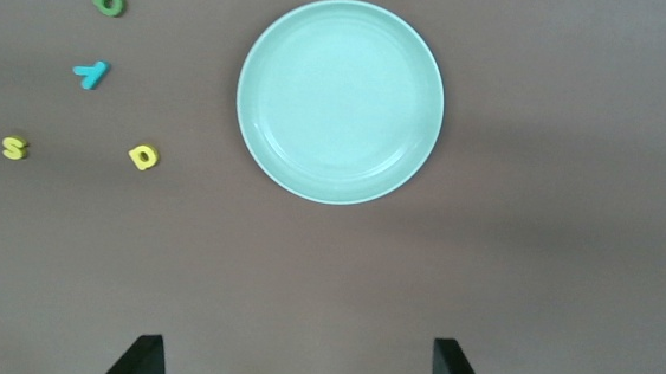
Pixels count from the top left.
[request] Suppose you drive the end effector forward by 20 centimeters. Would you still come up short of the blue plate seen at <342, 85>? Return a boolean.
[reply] true
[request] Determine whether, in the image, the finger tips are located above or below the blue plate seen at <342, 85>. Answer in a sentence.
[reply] The finger tips appear below the blue plate seen at <342, 85> in the image.
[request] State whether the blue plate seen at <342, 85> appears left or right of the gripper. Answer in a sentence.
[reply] Measured against the claw, the blue plate seen at <342, 85> lies right.
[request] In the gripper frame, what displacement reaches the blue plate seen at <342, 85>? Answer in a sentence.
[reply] In the end effector's own frame, reaching the blue plate seen at <342, 85> takes a move of 2.3 centimeters to the right, 12.0 centimeters up and 30.5 centimeters forward.
